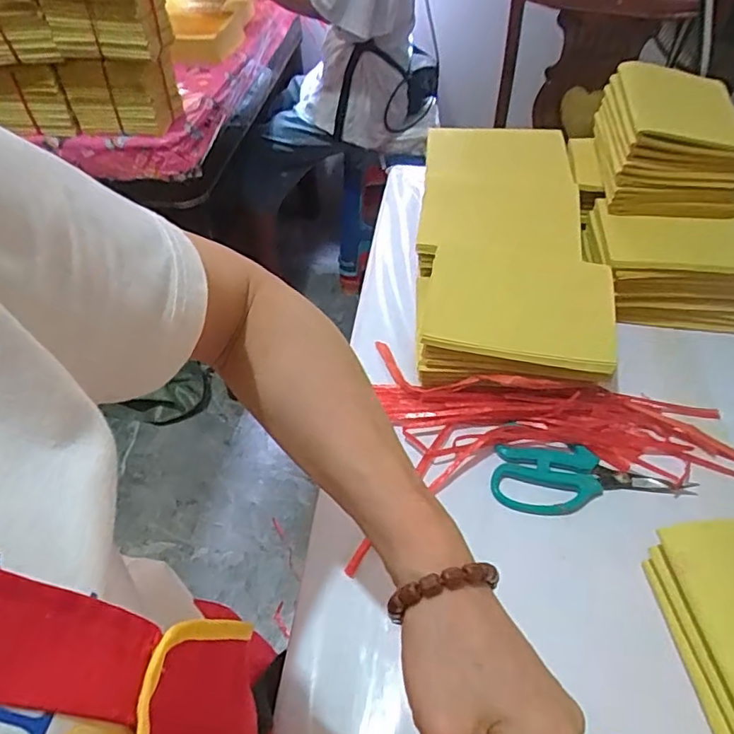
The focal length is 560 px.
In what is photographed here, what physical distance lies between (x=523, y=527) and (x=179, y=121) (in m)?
1.033

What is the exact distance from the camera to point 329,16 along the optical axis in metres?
1.244

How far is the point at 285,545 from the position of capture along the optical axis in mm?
1389

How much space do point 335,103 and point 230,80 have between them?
1.115ft

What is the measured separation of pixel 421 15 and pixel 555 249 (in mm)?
1223

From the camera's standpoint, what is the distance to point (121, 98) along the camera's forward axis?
1029mm

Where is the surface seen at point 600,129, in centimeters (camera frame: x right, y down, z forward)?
(28.5, -28.9, 67.7)

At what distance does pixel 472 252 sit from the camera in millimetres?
574

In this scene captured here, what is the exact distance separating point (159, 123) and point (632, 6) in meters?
1.017

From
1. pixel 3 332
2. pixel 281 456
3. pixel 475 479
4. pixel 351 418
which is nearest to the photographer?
pixel 3 332

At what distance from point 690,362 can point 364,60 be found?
1.166 m

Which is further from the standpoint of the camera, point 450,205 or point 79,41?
point 79,41

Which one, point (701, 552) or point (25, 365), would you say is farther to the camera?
point (701, 552)

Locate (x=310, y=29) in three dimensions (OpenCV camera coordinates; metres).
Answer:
(-0.176, -1.045, 1.719)

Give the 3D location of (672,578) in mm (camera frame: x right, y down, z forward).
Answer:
(210, 146, 382)

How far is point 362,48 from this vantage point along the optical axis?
144.5 centimetres

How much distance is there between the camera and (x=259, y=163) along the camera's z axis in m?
1.659

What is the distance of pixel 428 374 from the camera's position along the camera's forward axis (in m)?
0.494

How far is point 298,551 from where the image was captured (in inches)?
54.02

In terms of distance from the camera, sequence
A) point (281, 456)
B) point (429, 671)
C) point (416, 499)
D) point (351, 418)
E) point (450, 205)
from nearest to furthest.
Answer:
1. point (429, 671)
2. point (416, 499)
3. point (351, 418)
4. point (450, 205)
5. point (281, 456)

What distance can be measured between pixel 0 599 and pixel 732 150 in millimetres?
629

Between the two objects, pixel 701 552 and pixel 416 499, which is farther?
pixel 701 552

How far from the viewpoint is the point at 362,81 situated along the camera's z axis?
4.937 feet
